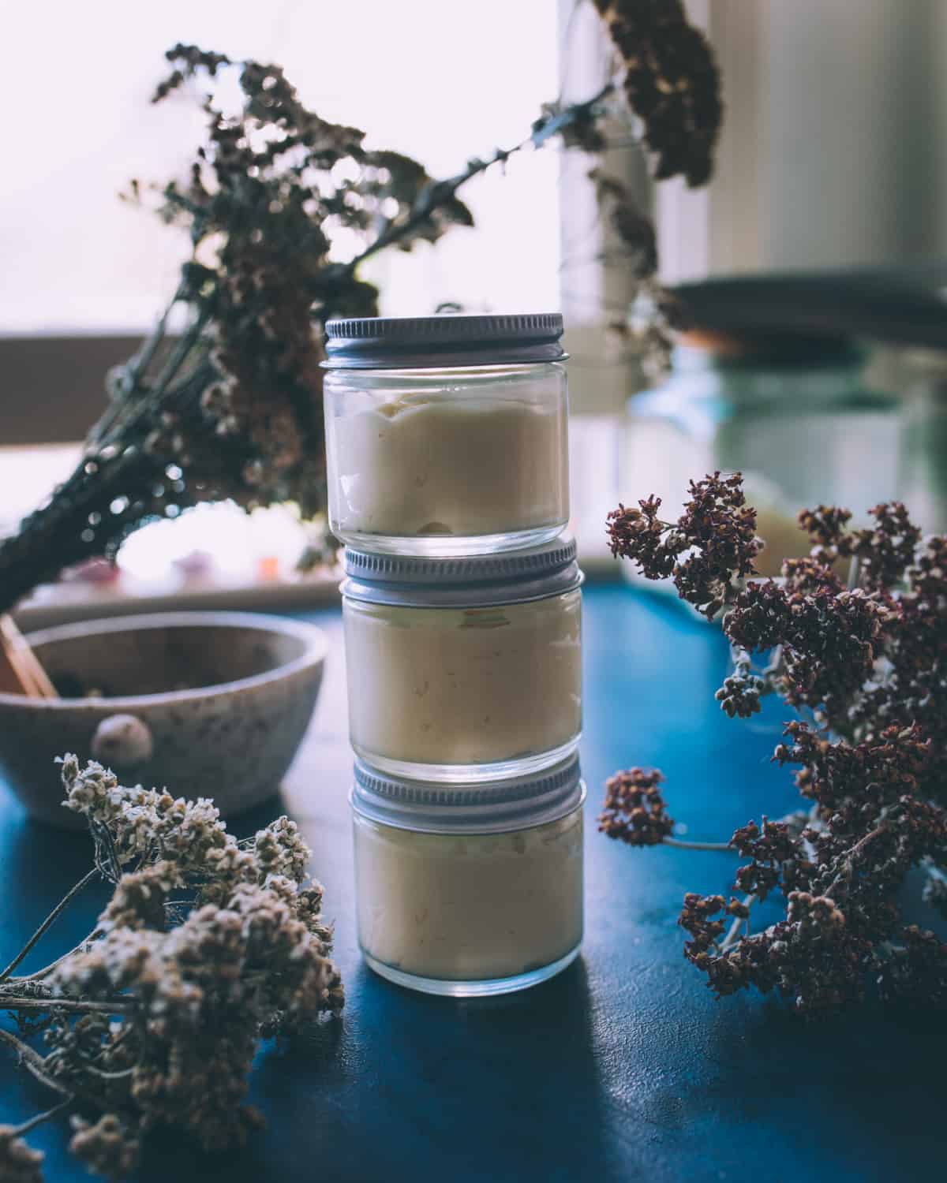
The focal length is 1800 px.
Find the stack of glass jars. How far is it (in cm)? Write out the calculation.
Position in the image: (462, 646)
Edge pixels: (443, 319), (476, 991)
Span in the image = √((476 - 443)² + (991 - 319)²) = 673 px
Real span ≈ 14.6 cm
Distance from the camera = focal length × real span / span in the image = 1800 × 14.6 / 673 = 39.0 cm
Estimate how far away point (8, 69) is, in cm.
79.4
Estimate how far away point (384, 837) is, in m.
0.400
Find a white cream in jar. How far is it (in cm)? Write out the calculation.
Position in the image: (445, 433)
Edge pixels: (327, 423), (566, 442)
Span in the image = √((566 - 327)² + (442 - 423)²) = 240 px
Real span ≈ 5.1 cm
Distance from the camera = focal length × real span / span in the image = 1800 × 5.1 / 240 = 38.2 cm
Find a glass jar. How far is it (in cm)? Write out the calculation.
Position in the image: (767, 433)
Edge pixels: (630, 426), (895, 438)
Span in the image = √((895 - 630)² + (438 - 426)²) = 265 px
Real span ≈ 11.8 cm
Distance from the camera = focal length × real span / span in the image = 1800 × 11.8 / 265 = 80.2 cm
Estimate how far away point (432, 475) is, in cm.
37.9
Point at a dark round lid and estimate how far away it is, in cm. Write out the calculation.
Position in the image: (443, 341)
Edge pixels: (327, 345), (561, 334)
Span in the image = √((561 - 327)² + (345 - 334)²) = 234 px
Real span ≈ 4.9 cm
Distance from the camera = focal length × real span / span in the image = 1800 × 4.9 / 234 = 37.7 cm
